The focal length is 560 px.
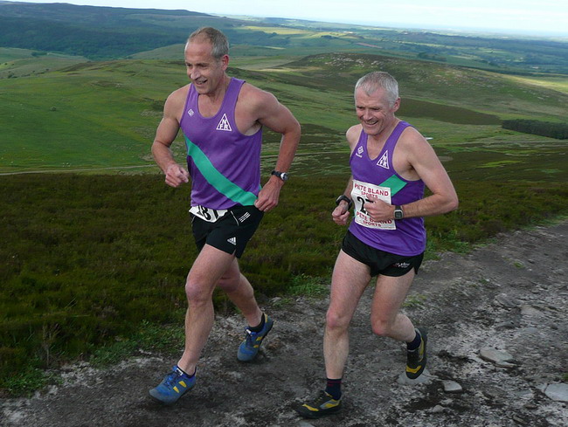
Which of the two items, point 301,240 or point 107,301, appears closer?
point 107,301

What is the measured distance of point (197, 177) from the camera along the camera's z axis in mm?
5602

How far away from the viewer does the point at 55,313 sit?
21.4ft

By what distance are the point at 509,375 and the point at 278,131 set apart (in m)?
3.70

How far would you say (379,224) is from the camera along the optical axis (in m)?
5.33

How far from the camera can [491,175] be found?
214ft

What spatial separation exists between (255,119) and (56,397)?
3.19 m

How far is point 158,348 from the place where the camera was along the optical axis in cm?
627

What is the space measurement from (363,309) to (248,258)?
2.62 m

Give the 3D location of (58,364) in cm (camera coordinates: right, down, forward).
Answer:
(-228, 153, 564)

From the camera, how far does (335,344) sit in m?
5.29

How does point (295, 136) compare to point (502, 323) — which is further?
point (502, 323)

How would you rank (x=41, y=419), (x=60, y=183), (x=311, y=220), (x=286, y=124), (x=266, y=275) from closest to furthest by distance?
(x=41, y=419)
(x=286, y=124)
(x=266, y=275)
(x=311, y=220)
(x=60, y=183)

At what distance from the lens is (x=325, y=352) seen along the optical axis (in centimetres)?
534

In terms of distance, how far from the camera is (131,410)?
5023 mm

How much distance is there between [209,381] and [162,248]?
19.0 feet

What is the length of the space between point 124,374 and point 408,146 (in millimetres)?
3563

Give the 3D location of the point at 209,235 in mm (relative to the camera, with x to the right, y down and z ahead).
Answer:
(-741, 217, 5535)

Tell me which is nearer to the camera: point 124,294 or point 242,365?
point 242,365

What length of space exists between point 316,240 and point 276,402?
260 inches

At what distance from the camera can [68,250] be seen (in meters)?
10.7

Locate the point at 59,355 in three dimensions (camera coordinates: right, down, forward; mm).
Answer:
(-2316, 1472, 5770)

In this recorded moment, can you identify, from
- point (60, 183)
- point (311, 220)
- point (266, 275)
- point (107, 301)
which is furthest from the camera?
point (60, 183)
